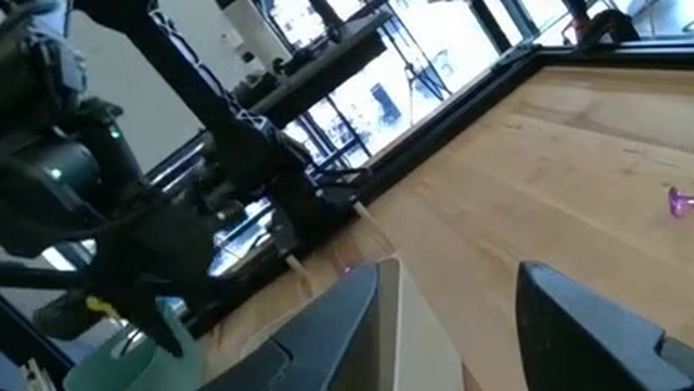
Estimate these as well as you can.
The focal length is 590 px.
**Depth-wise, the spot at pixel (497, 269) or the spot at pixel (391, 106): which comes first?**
the spot at pixel (497, 269)

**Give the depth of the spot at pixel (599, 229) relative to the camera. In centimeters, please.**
40.9 cm

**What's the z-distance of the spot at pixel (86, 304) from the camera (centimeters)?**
46.2 cm

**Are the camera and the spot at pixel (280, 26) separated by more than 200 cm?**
no

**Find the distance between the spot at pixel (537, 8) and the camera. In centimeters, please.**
316.3 cm

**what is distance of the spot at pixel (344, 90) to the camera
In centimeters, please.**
119.9 cm

